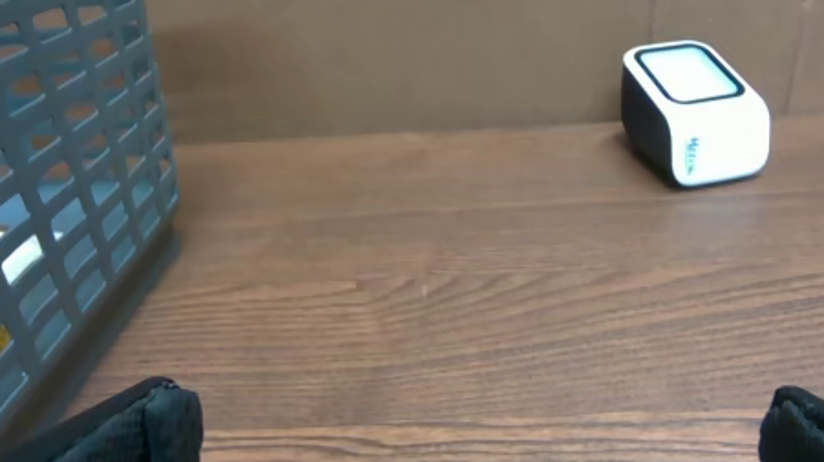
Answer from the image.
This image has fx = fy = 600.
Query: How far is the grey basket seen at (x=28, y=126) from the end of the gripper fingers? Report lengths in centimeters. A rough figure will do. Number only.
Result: 28
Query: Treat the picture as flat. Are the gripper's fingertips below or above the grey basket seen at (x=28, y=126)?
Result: below
